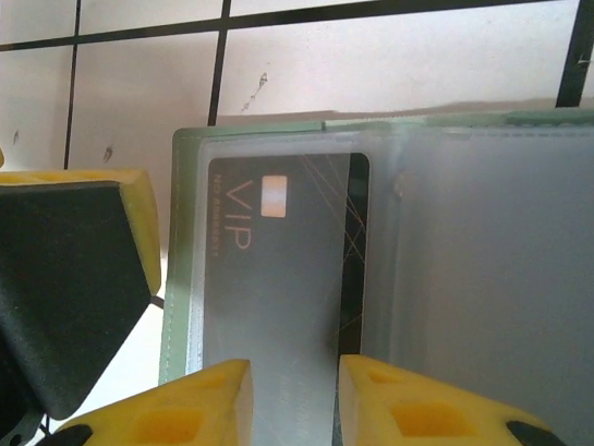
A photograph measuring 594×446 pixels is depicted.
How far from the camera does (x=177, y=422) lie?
7.1 cm

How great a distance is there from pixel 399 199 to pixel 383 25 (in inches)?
1.69

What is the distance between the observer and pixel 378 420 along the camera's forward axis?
0.212ft

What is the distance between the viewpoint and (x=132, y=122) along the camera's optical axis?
0.556 ft

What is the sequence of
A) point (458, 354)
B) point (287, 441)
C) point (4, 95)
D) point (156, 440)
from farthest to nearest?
1. point (4, 95)
2. point (287, 441)
3. point (458, 354)
4. point (156, 440)

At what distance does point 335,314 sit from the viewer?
0.112 m

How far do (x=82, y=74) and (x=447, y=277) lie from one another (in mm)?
182

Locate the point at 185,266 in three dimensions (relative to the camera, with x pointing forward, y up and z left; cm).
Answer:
(14.7, -1.5, 3.8)

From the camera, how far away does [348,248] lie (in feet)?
0.358

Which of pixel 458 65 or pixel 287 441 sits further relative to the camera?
pixel 287 441

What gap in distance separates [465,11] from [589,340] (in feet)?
0.234

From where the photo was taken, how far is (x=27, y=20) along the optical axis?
0.739 feet

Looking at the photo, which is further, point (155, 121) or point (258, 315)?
point (155, 121)

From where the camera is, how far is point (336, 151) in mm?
111

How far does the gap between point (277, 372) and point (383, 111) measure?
0.077m

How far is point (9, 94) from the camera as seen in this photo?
24.3 centimetres

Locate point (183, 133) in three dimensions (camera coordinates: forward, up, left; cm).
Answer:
(14.7, 3.1, 3.9)

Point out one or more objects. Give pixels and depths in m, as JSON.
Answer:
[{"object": "black credit card", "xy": [275, 282], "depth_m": 0.123}]
